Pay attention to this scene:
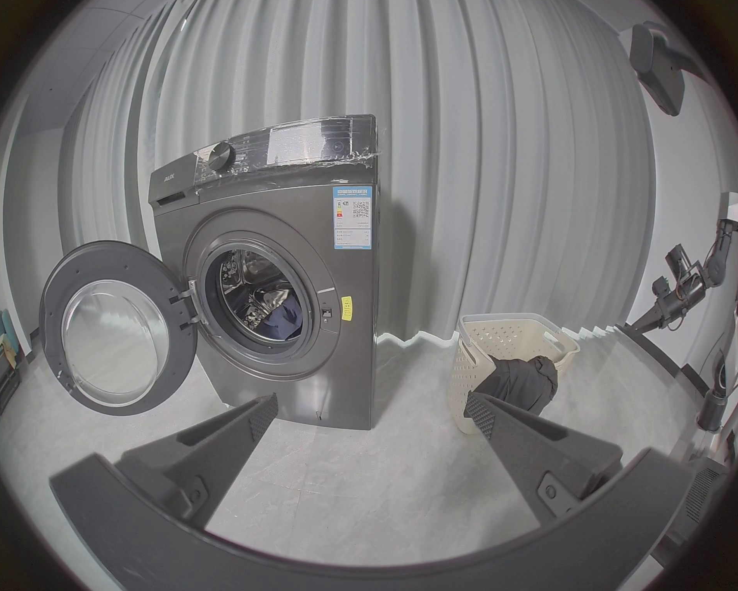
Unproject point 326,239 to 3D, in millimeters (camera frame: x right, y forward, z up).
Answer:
(-77, 356, 103)

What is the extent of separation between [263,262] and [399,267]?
0.598m

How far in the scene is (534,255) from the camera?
2.836 feet

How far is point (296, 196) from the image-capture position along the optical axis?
32.6 centimetres

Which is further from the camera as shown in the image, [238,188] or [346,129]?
[238,188]

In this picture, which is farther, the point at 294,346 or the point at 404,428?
the point at 404,428

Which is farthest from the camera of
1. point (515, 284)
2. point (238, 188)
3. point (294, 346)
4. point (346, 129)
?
point (515, 284)

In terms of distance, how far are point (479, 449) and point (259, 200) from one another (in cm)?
92.6

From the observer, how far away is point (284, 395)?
554 millimetres

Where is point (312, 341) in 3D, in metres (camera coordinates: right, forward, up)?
(-0.134, 0.460, -0.110)

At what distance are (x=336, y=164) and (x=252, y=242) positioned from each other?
231 millimetres

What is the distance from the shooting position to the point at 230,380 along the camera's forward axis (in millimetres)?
560

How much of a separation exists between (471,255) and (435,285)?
0.803 ft

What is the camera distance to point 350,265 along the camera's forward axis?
1.226 feet

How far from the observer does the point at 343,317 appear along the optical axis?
419 mm

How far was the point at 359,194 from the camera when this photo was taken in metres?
0.319

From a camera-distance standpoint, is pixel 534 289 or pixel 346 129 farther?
pixel 534 289

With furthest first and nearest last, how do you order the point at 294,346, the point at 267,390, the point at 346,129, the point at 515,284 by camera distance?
the point at 515,284
the point at 267,390
the point at 294,346
the point at 346,129

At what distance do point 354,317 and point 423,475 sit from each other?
534mm

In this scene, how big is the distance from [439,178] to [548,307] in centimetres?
105.9

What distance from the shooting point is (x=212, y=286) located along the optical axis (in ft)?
1.521

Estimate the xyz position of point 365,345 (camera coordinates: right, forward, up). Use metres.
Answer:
(-0.008, 0.446, -0.113)

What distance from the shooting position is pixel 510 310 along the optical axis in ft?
3.252
